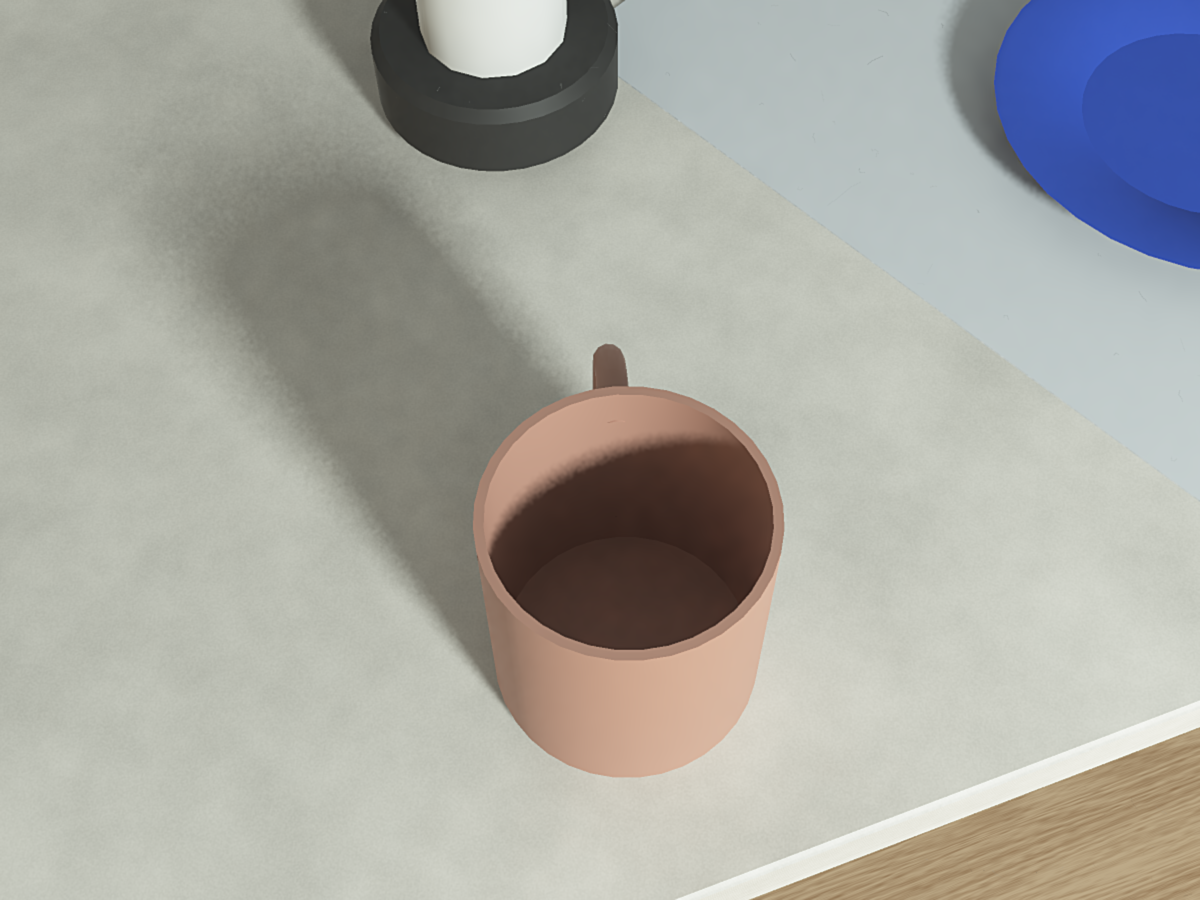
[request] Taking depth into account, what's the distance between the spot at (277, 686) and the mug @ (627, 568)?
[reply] Roughly 12.3 cm in a straight line.
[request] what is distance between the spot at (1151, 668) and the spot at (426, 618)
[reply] Roughly 24.2 cm in a straight line.
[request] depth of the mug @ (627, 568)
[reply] Maybe 53.2 cm.
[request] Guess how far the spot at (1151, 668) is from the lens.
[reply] 51.6 cm.
